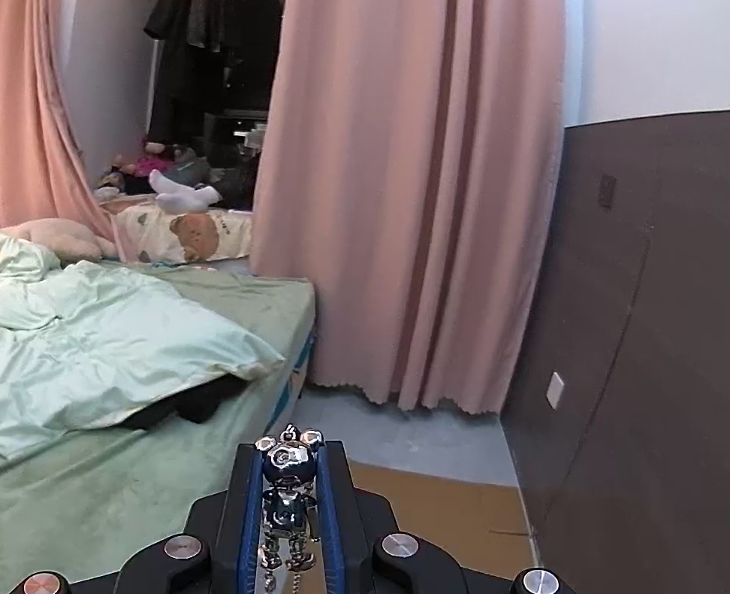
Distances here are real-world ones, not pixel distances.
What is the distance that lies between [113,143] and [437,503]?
2.209 m

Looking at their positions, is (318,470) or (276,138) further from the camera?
(276,138)

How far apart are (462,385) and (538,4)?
4.731ft

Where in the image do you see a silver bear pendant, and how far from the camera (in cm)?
(291, 498), 11.1 cm

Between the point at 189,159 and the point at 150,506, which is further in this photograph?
the point at 189,159

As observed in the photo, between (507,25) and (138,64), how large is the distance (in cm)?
193.4

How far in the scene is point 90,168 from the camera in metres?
1.875

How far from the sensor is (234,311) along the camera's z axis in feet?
4.335

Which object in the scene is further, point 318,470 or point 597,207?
point 597,207

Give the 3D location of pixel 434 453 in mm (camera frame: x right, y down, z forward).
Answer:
(258, 541, 1565)

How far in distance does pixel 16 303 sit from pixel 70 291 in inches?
6.43

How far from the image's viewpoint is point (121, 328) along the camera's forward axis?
983mm

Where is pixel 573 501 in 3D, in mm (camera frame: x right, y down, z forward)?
(564, 504, 1037)

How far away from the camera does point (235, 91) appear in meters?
2.390

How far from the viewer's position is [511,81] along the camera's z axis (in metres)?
1.406

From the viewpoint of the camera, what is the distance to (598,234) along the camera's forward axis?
1.217 meters

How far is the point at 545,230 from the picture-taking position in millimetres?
1582

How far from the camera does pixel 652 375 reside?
84.5 centimetres
